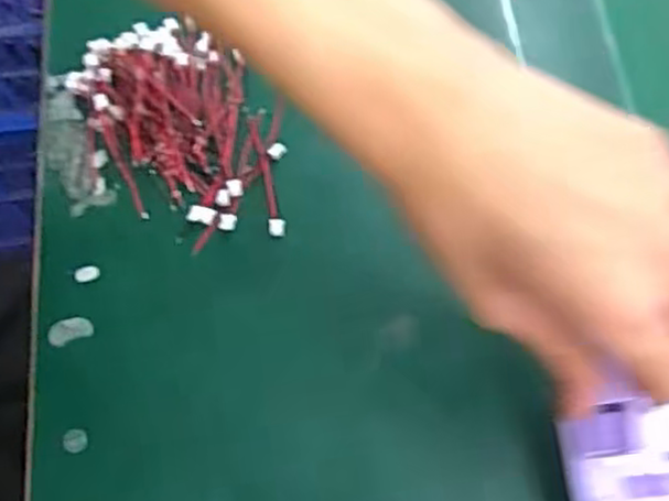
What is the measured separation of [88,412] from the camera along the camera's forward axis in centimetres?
35.2

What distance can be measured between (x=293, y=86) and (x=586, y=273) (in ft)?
0.343

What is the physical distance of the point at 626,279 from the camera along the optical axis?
21.7 centimetres

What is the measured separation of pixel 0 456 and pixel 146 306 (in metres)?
0.122

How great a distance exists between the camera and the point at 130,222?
389 millimetres

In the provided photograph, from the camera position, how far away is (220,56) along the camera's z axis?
42.2cm

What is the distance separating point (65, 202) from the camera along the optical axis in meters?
0.399

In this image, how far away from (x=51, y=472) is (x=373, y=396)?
14.3 cm

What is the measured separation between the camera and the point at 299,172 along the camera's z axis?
1.271 feet

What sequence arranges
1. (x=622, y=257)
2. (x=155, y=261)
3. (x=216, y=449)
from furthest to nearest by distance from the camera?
(x=155, y=261) → (x=216, y=449) → (x=622, y=257)

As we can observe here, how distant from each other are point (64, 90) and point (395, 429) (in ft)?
0.820

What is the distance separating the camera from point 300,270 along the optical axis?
0.367 metres

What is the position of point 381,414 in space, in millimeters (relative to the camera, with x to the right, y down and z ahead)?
(21, 73, 340)

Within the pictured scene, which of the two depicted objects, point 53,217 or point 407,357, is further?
point 53,217

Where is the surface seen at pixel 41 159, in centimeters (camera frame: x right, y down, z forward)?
(-15.0, -4.6, 41.1)

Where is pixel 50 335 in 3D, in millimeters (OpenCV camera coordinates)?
(-132, 40, 368)

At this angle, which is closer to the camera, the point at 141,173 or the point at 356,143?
the point at 356,143

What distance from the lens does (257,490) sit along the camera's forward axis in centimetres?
33.0

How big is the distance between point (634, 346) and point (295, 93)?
0.419ft

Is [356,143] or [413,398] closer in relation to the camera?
[356,143]

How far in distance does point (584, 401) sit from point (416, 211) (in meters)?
0.101

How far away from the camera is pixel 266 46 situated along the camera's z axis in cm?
23.7

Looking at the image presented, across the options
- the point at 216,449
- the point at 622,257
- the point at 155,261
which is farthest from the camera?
the point at 155,261
